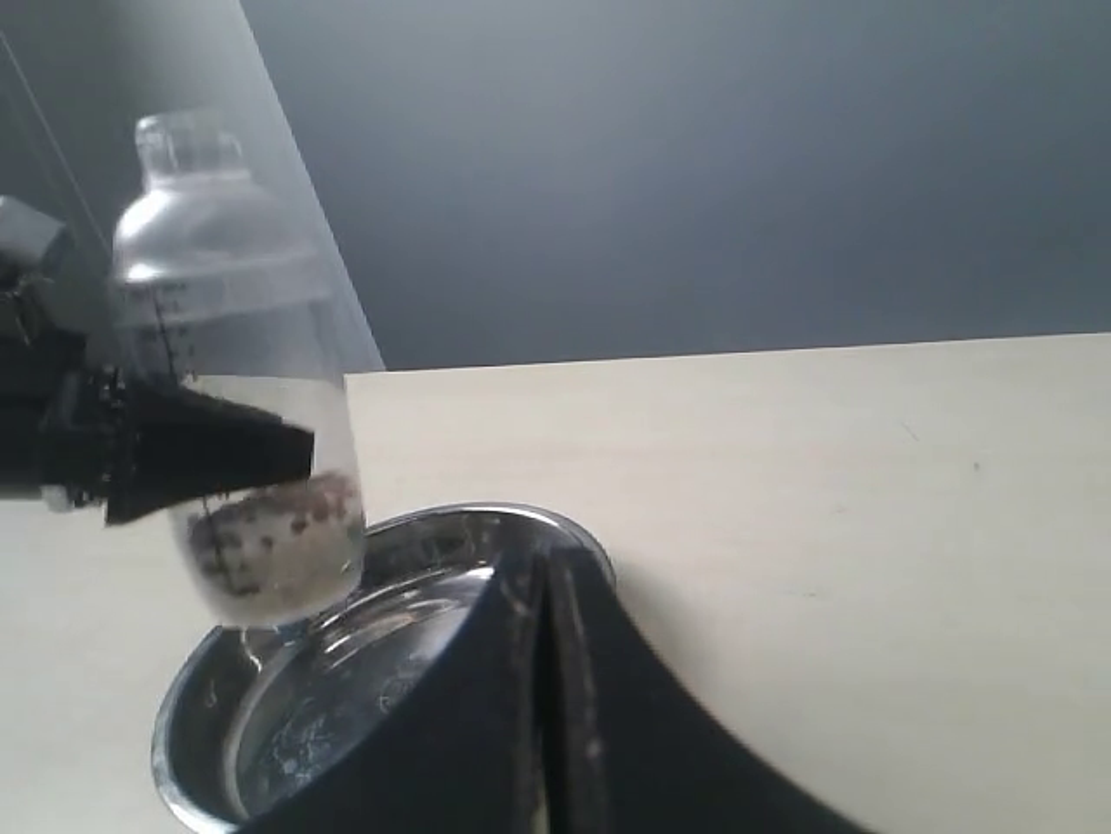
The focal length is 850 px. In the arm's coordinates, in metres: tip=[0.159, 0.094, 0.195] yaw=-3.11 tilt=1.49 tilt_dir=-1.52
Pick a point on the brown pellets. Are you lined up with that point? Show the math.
Brown pellets: pixel (287, 509)
Going straight down, the gripper lands: below the picture
Error right in the picture ≈ -0.105 m
Error up in the picture ≈ 0.147 m
Picture right, in the arm's axes = (cos(yaw), sin(yaw)) = (cos(-3.11), sin(-3.11)) = (-1.000, -0.032)
Picture up, in the arm's axes = (-sin(yaw), cos(yaw)) = (0.032, -1.000)
Move = error right * picture right + error up * picture up = -0.105 * (-1.000, -0.032) + 0.147 * (0.032, -1.000) = (0.110, -0.144) m
New position = tip + move = (0.159, 0.094) + (0.110, -0.144) = (0.269, -0.050) m
Length of the move = sqrt(0.110^2 + (-0.144)^2) = 0.181 m
Lined up (within 0.02 m)? 0.181 >= 0.02, so no
